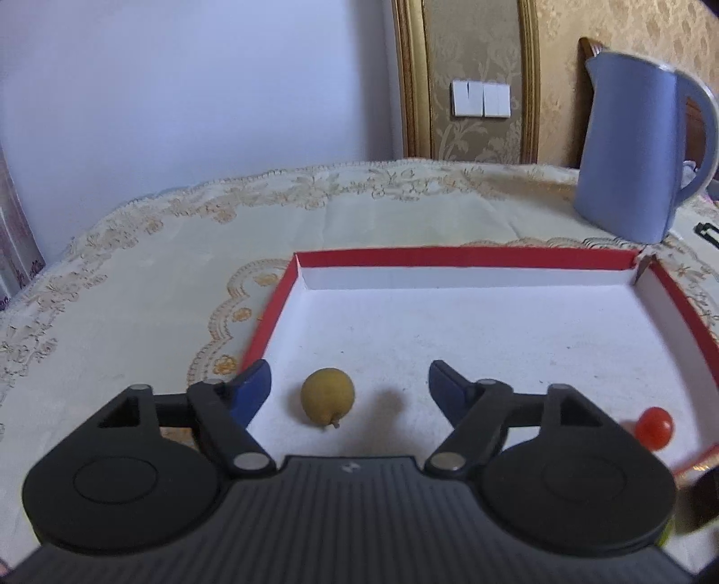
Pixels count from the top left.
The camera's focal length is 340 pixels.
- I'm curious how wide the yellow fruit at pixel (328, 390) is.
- 1.0 inches, roughly.
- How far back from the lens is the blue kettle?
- About 10.8 inches from the camera.
